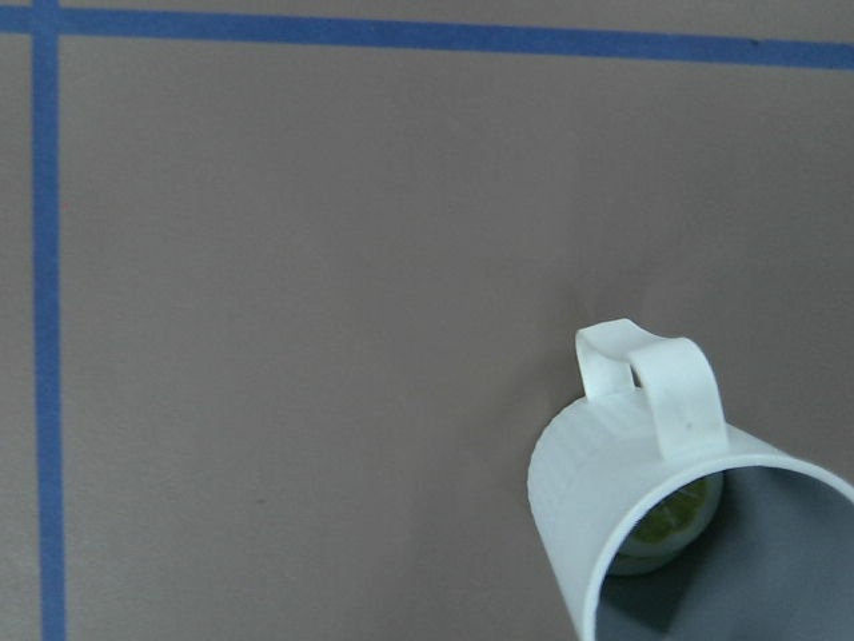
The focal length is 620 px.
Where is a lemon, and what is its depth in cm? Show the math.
Pixel: (677, 520)
Edges: (616, 574), (722, 480)
Size in the image = √((722 - 616)² + (574 - 480)²) = 142 px
True size ≈ 5.3 cm
Depth = focal length × true size / size in the image = 620 × 5.3 / 142 = 23.1 cm
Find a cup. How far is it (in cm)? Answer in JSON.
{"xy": [766, 573], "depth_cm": 20.6}
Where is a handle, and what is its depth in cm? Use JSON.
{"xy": [674, 373], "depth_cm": 16.3}
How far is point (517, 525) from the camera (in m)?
0.25
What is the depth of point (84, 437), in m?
0.24
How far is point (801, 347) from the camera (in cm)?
24.6
